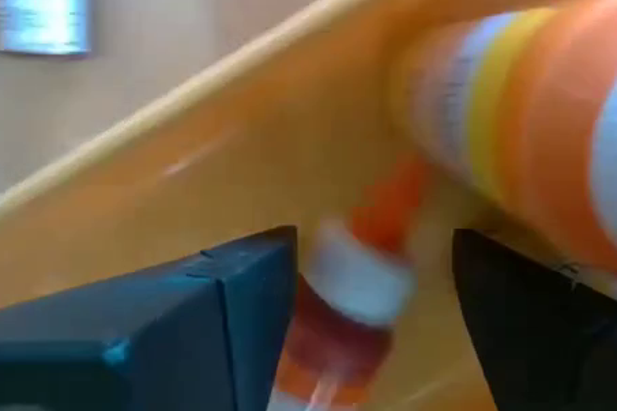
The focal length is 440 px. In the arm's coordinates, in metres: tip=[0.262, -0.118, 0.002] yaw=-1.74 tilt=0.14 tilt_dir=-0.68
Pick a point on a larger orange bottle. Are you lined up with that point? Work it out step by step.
Larger orange bottle: pixel (576, 114)
Going straight down, the gripper lands at: (382, 243)
Gap right in the picture: about 0.015 m
Gap up in the picture: about 0.037 m
Picture right, in the arm's axes = (cos(yaw), sin(yaw)) = (cos(-1.74), sin(-1.74)) = (-0.168, -0.986)
Picture up, in the arm's axes = (-sin(yaw), cos(yaw)) = (0.986, -0.168)
Move = gap right * picture right + gap up * picture up = 0.015 * (-0.168, -0.986) + 0.037 * (0.986, -0.168) = (0.034, -0.021) m
Goal = tip + move = (0.262, -0.118) + (0.034, -0.021) = (0.296, -0.139) m
Distance to move = sqrt(0.034^2 + (-0.021)^2) = 0.040 m
Lined up (within 0.02 m)? 0.040 >= 0.02, so no
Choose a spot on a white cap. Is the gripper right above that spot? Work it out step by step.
White cap: pixel (352, 281)
Going straight down, the gripper lands at: (382, 243)
Gap right in the picture: about -0.008 m
Gap up in the picture: about -0.006 m
Picture right, in the arm's axes = (cos(yaw), sin(yaw)) = (cos(-1.74), sin(-1.74)) = (-0.168, -0.986)
Picture up, in the arm's axes = (-sin(yaw), cos(yaw)) = (0.986, -0.168)
Move = gap right * picture right + gap up * picture up = -0.008 * (-0.168, -0.986) + (-0.006) * (0.986, -0.168) = (-0.005, 0.009) m
Goal = tip + move = (0.262, -0.118) + (-0.005, 0.009) = (0.257, -0.109) m
Distance to move = sqrt((-0.005)^2 + 0.009^2) = 0.010 m
Lined up (within 0.02 m)? 0.010 < 0.02, so yes
